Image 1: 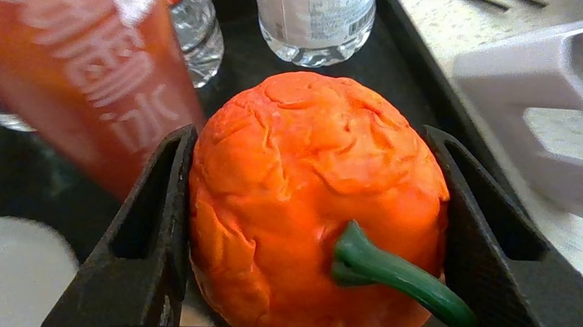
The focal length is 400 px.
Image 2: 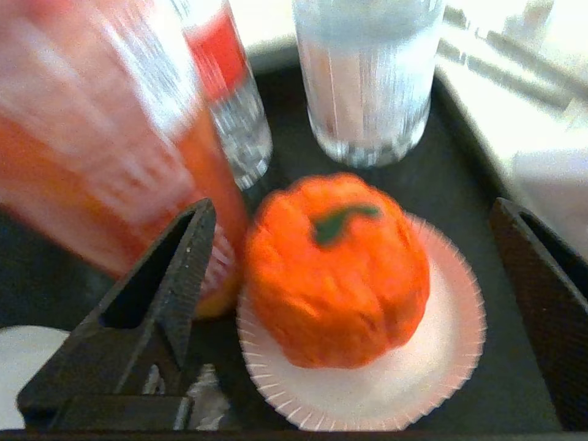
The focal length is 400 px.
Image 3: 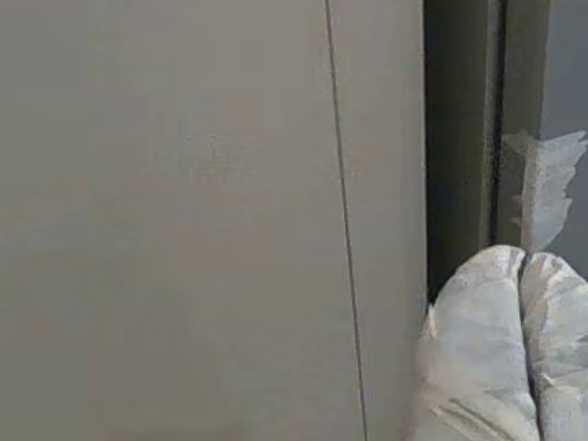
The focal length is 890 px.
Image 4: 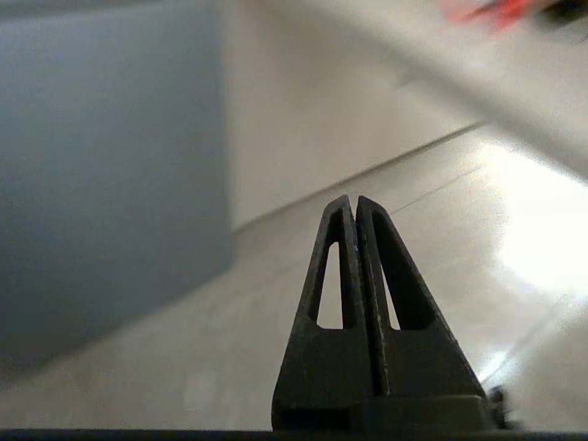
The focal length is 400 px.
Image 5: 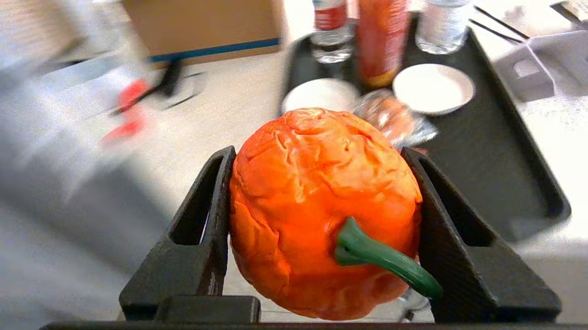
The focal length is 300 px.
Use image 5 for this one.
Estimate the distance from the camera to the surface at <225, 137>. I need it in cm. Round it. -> 45
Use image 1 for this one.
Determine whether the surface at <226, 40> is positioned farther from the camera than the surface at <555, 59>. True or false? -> True
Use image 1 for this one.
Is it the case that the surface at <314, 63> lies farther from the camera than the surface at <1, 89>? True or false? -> True
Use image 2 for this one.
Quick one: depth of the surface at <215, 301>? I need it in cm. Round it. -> 19
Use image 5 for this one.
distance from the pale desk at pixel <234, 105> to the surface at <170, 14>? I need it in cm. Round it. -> 20
